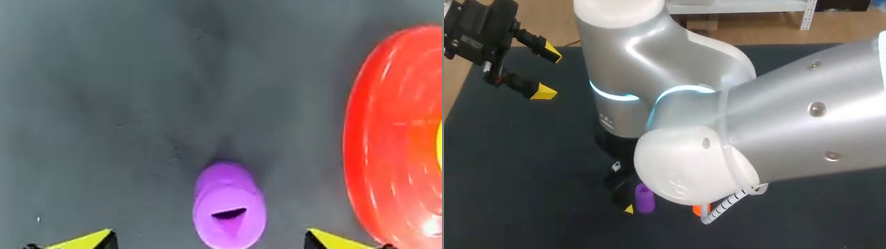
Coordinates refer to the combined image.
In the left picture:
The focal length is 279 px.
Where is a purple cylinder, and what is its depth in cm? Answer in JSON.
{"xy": [230, 206], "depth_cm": 10.7}
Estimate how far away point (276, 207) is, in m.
0.161
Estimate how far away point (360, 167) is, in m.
0.147
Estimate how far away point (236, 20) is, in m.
0.155
